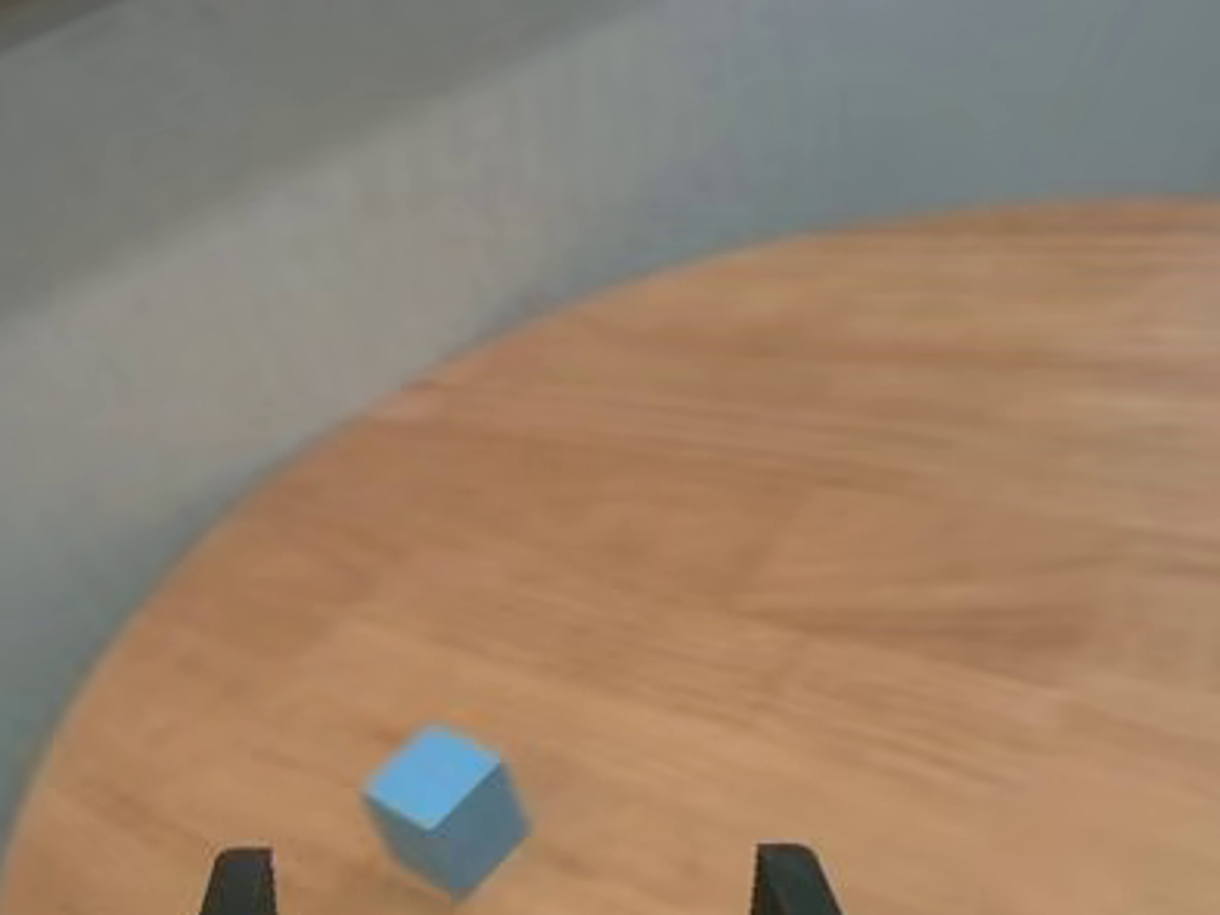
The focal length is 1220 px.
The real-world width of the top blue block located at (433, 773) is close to 2.9 centimeters.
